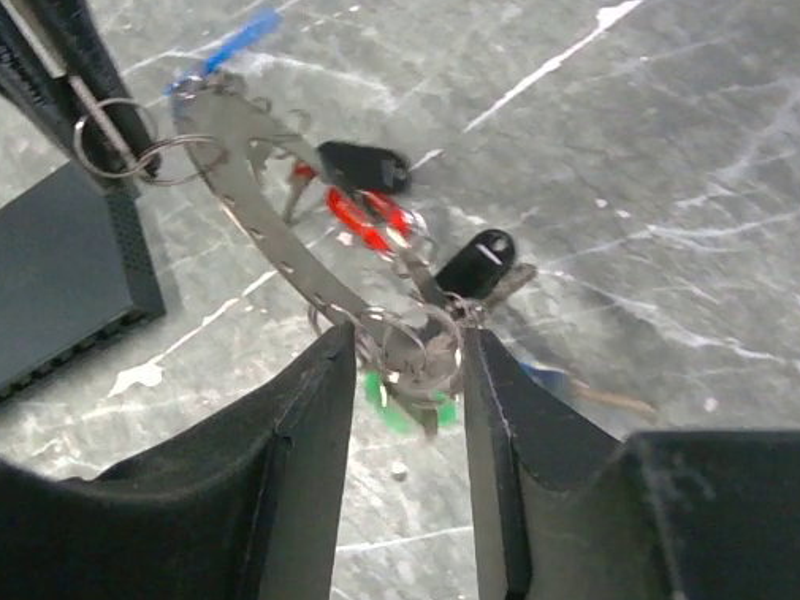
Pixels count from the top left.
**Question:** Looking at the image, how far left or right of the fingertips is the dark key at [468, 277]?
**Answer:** right by 19 millimetres

